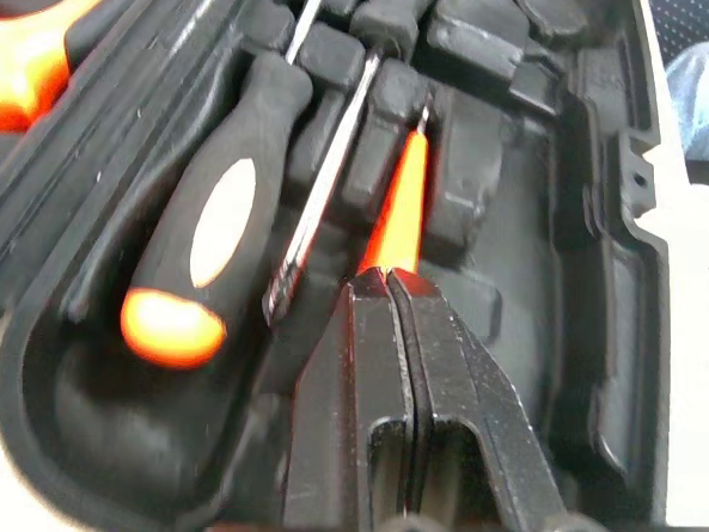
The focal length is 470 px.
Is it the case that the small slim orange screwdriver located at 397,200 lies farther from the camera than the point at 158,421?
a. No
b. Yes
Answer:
b.
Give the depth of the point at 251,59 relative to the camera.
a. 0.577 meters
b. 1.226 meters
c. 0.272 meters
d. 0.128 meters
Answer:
d.
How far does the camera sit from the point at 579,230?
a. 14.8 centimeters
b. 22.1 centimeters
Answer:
a.
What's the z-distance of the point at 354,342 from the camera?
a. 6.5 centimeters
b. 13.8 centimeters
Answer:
a.
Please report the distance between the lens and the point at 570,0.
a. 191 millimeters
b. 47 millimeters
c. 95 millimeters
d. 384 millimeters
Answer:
a.
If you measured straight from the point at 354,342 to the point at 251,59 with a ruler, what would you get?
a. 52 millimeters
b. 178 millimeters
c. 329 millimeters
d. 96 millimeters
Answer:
d.
